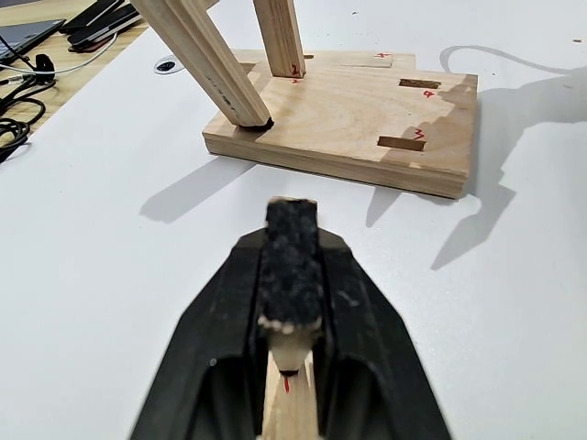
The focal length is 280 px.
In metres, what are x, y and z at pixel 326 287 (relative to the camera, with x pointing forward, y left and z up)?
(0.070, -0.009, -0.015)

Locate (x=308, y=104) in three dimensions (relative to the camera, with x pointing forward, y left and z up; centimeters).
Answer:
(27.4, -1.7, 12.2)

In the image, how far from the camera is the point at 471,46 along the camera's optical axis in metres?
0.339

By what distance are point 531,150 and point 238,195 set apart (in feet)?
0.841

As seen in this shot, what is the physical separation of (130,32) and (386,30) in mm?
481

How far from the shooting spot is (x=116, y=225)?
0.823 ft

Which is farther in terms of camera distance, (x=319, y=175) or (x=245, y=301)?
(x=319, y=175)

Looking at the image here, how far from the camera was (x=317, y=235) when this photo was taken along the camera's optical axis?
2.93 inches

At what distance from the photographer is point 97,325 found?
199 mm

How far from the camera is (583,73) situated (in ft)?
0.941

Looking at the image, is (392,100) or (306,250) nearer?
(306,250)

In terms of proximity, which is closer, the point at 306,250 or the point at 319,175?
the point at 306,250

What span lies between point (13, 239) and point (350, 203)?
311 millimetres

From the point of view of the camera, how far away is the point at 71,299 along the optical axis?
8.41 inches

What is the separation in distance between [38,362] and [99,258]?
3.17 inches

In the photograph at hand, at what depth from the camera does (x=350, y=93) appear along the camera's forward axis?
27.3 cm

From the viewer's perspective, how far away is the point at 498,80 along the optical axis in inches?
11.67

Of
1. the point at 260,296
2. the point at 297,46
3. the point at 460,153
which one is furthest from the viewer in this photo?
the point at 297,46

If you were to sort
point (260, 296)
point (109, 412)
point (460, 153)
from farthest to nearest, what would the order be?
point (460, 153) > point (109, 412) > point (260, 296)

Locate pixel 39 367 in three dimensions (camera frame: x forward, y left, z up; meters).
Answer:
(0.187, 0.171, -0.095)

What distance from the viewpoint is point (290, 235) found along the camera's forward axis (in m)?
0.074

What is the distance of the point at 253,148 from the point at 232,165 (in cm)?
3.1

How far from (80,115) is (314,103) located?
0.317m
